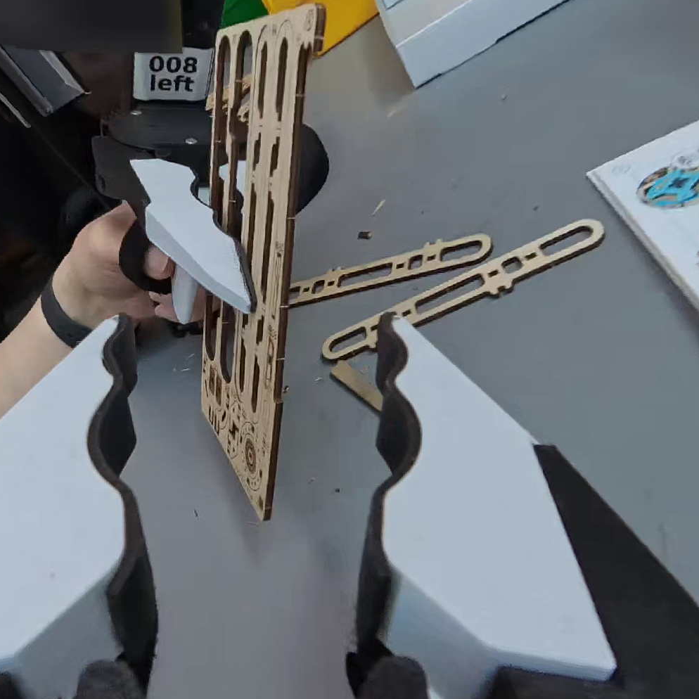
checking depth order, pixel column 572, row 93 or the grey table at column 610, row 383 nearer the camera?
The grey table at column 610, row 383 is nearer the lens.
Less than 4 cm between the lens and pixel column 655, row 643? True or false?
False.
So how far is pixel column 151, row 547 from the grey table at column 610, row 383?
20.6 cm
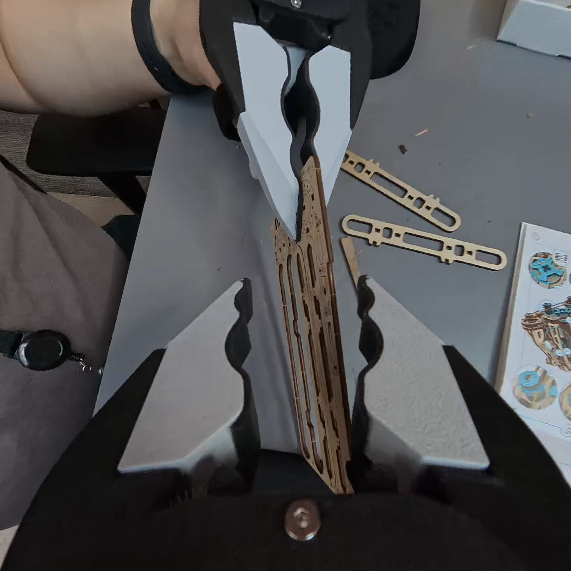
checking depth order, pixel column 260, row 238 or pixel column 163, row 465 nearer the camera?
Pixel column 163, row 465 is nearer the lens.
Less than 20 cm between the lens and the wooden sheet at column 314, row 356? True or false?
True.
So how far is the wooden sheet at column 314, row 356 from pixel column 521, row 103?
29.9 cm
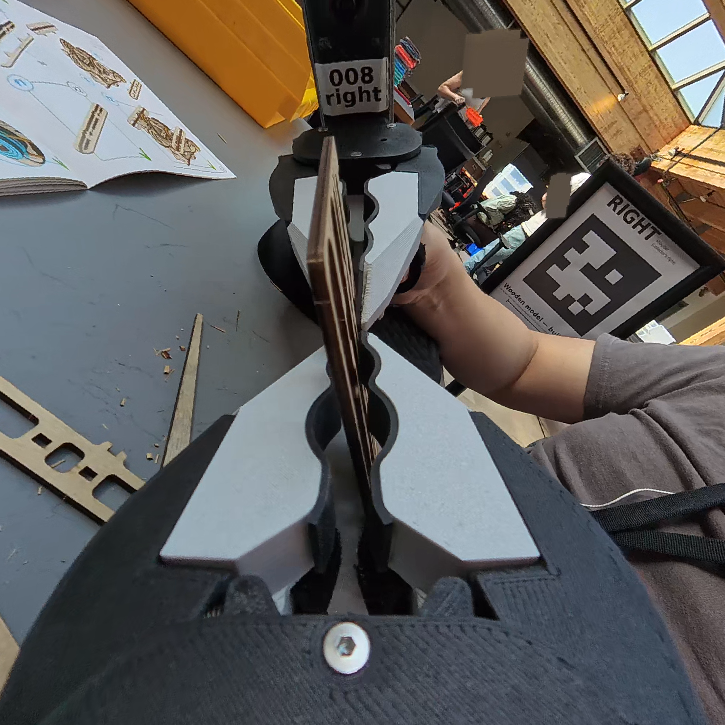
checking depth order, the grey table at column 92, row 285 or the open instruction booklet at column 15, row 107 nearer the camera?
The grey table is nearer the lens.
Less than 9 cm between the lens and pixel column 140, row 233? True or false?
False.
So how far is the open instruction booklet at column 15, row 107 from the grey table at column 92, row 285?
10.8 cm
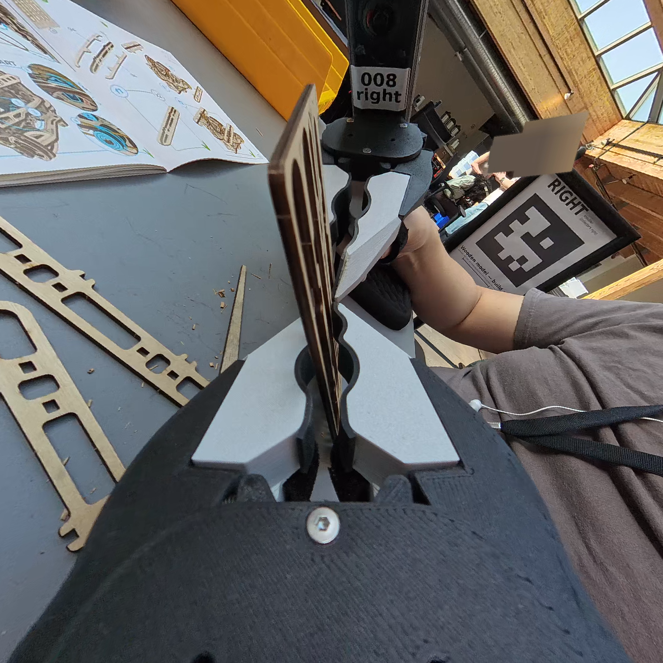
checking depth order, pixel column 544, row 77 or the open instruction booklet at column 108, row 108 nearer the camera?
The open instruction booklet at column 108, row 108 is nearer the lens.
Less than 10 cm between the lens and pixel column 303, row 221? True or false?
True.
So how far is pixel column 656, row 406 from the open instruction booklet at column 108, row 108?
47.6 cm
